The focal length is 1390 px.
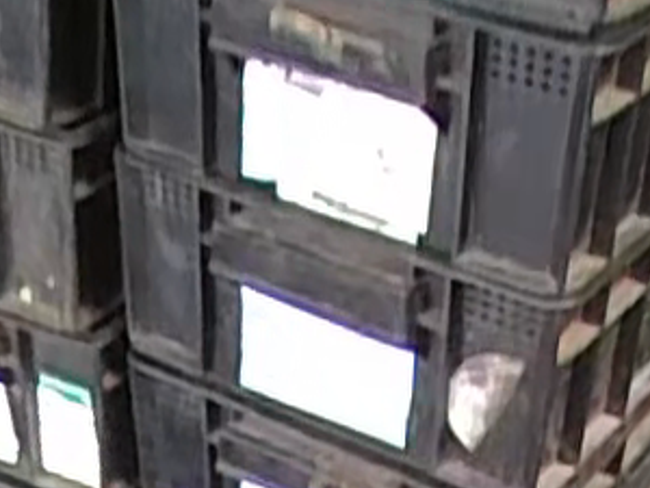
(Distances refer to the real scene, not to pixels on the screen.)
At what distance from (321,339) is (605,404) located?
145mm

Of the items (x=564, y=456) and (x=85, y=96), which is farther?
(x=85, y=96)

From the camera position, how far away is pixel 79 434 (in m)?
0.773

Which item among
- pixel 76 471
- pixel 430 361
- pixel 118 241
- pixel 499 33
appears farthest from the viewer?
pixel 76 471

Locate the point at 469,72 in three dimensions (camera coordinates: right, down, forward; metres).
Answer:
(0.057, -0.068, 0.552)

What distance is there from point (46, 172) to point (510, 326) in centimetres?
25.2

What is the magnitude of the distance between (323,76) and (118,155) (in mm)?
149

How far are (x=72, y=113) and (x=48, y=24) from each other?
0.049 m

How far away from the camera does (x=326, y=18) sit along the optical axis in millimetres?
567

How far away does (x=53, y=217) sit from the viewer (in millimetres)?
715

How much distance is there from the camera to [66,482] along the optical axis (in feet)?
2.606

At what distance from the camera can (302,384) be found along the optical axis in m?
0.673

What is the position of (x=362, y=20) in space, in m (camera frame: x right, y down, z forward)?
(0.015, -0.088, 0.556)

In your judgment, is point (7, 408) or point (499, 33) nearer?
point (499, 33)

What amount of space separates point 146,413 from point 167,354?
4.7 centimetres

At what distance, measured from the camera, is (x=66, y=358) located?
75.2cm

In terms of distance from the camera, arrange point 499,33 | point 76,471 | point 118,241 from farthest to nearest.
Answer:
point 76,471 → point 118,241 → point 499,33

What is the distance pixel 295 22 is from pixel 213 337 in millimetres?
186

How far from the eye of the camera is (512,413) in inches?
24.00

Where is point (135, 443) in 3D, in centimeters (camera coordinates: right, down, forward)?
(-10.2, 10.8, 76.2)

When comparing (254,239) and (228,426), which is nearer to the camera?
(254,239)

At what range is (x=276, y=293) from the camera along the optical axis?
646mm

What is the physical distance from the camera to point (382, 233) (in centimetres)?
61.9
